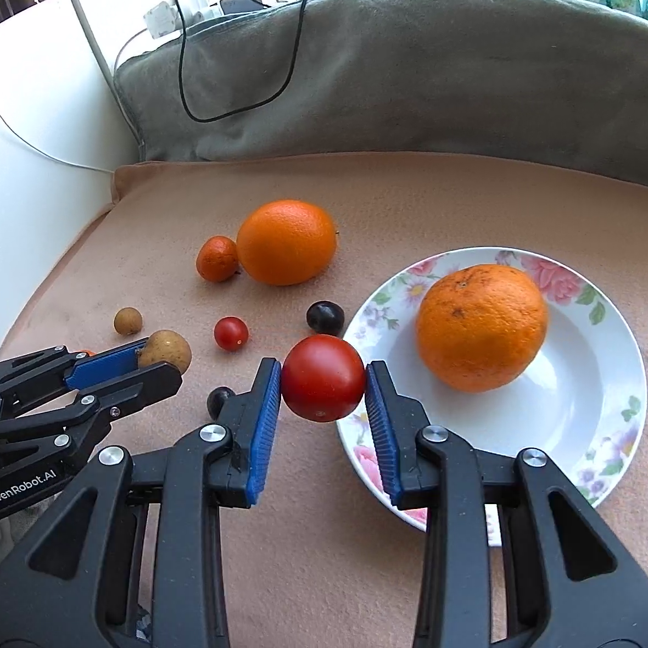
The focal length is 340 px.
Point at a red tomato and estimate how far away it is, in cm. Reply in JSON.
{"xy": [324, 374], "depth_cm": 11.1}
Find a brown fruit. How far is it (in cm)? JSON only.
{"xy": [166, 344], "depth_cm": 15.7}
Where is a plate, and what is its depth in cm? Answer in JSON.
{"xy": [577, 403], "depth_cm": 14.0}
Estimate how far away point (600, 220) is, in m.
0.222
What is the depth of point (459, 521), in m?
0.049
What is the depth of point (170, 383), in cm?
14.9
